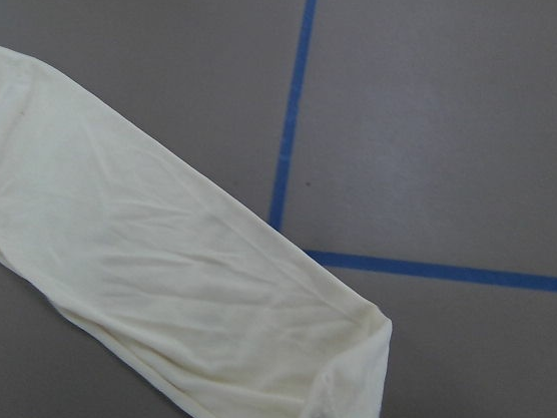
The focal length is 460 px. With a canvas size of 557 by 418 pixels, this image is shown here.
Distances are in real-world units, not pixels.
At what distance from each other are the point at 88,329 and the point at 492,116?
0.332m

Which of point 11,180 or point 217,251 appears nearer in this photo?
point 217,251

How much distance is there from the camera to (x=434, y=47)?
0.396 meters

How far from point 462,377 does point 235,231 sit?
0.171 m

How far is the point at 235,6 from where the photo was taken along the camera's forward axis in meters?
0.438

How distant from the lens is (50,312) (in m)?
0.315

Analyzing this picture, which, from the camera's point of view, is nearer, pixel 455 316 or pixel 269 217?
pixel 455 316

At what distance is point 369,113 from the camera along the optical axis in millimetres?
370

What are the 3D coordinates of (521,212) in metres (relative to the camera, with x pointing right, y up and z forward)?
(0.167, -0.002, 0.323)

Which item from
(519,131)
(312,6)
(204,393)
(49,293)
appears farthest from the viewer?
(312,6)

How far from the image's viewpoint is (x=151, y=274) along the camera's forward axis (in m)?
0.322

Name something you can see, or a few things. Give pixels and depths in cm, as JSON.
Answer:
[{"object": "sleeve", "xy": [143, 261], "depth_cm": 32.7}]

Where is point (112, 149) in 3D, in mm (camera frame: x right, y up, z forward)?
(-135, 48, 374)

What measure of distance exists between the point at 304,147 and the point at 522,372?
0.207 metres

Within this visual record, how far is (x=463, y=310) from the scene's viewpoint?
296 millimetres

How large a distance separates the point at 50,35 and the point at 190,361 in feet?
1.131

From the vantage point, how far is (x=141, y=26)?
43.6cm

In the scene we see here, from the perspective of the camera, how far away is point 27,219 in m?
0.350
